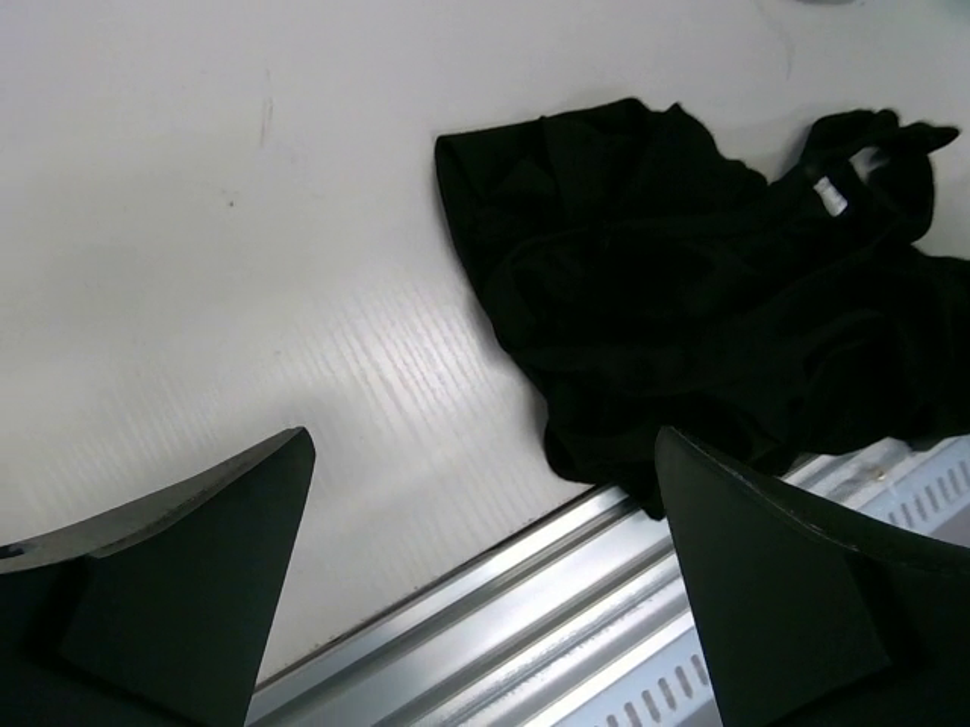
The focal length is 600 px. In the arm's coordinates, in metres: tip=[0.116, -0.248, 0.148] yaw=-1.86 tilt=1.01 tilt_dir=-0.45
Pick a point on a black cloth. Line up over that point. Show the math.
Black cloth: at (661, 287)
Spot straight below the gripper: (416, 437)
Gap right in the image ~ 0.108 m
Gap up in the image ~ 0.069 m
Image right, in the arm's axes = (cos(yaw), sin(yaw)) = (cos(-1.86), sin(-1.86)) = (-0.285, -0.958)
Image up, in the arm's axes = (-sin(yaw), cos(yaw)) = (0.958, -0.285)
Move = gap right * image right + gap up * image up = 0.108 * (-0.285, -0.958) + 0.069 * (0.958, -0.285) = (0.035, -0.123) m
New position = tip + move = (0.116, -0.248) + (0.035, -0.123) = (0.151, -0.371) m
Length of the move = sqrt(0.035**2 + (-0.123)**2) = 0.128 m
Lined up before the move (within 0.02 m)? 0.128 >= 0.02, so no
